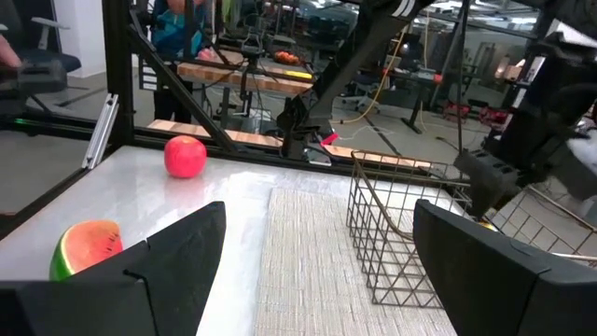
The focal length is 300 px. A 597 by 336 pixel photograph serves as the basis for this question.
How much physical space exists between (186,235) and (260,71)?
164.3cm

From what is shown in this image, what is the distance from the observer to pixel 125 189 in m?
0.490

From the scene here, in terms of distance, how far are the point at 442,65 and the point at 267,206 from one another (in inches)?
179.30

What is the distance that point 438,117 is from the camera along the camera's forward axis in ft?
15.282

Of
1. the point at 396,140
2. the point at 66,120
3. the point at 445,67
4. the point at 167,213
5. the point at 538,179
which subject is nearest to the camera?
the point at 538,179

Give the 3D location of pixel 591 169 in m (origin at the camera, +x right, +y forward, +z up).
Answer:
(0.293, 0.297, -0.004)

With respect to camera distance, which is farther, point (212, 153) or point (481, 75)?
point (481, 75)

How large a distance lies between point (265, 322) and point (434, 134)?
4.273 metres

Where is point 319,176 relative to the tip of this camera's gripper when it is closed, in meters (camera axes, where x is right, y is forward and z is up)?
(0.040, 0.546, -0.007)

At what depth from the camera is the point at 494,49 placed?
4299 millimetres

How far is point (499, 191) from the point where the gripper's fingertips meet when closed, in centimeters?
29.4

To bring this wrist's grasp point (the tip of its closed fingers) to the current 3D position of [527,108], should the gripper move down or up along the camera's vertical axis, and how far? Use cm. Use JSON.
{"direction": "up", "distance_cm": 7.9}

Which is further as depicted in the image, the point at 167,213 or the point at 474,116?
the point at 474,116

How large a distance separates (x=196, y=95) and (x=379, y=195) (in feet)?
4.252

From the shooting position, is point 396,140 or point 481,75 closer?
point 396,140

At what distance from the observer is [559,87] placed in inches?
11.75

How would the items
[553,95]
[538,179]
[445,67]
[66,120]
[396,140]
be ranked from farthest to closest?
[445,67], [396,140], [66,120], [538,179], [553,95]

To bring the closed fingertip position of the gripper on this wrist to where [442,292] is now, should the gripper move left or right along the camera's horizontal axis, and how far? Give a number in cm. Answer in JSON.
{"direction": "right", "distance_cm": 3.2}

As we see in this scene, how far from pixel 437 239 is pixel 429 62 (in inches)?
186.86

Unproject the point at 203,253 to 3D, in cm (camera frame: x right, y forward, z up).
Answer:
(-2.6, 8.5, -2.5)

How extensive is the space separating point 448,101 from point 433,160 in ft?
6.251

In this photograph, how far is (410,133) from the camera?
3.940m

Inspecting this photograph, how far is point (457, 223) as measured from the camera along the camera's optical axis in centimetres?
8.4

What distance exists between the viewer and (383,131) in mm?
3817

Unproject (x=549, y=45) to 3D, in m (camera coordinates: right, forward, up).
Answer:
(0.263, 0.310, 0.124)

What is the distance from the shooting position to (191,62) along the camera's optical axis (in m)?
1.593

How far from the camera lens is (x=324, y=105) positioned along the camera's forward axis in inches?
23.37
